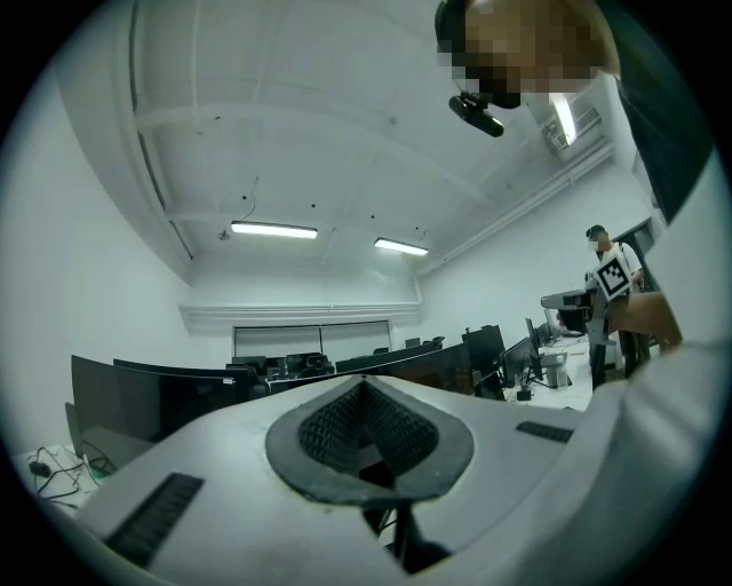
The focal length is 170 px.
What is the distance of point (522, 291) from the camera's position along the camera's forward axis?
2664 millimetres

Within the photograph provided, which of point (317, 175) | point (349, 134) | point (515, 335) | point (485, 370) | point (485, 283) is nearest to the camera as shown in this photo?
point (485, 370)

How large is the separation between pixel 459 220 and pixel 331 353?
4241 millimetres

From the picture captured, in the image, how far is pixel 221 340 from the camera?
2815 mm

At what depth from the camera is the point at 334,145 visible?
179.2cm

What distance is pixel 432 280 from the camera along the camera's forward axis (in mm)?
4571

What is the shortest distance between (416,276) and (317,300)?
277.7 centimetres

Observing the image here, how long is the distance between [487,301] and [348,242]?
3288mm

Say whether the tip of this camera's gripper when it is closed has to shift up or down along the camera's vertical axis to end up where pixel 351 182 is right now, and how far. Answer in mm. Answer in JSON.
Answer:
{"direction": "up", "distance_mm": 1723}

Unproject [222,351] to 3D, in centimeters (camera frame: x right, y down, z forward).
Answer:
(-286.8, 119.4, 276.6)

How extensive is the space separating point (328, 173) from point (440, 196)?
202.3cm

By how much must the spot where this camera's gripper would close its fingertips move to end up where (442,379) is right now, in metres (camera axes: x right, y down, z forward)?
(0.239, 0.230, 0.389)

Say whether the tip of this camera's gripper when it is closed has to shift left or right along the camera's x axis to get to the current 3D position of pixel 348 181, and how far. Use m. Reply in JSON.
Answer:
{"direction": "left", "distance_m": 0.275}

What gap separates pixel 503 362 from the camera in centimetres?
103.2

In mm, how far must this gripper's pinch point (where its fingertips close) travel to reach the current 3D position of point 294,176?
2785

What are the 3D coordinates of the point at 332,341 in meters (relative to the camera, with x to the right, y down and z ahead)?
(-0.798, 1.169, 3.955)

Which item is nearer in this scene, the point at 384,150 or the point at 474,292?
the point at 384,150

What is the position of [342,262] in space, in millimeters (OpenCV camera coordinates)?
(-570, -722, 4130)

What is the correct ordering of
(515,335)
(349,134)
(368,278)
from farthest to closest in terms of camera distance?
(368,278), (515,335), (349,134)

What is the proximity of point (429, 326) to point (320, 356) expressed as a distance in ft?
9.943

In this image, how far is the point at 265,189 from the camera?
2126mm

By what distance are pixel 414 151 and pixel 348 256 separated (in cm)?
273.1

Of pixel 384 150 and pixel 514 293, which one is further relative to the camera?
pixel 514 293

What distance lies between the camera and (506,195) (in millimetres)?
2632

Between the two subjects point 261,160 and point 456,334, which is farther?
point 456,334

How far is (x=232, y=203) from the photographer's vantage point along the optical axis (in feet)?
6.990

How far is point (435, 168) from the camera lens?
213.5 cm
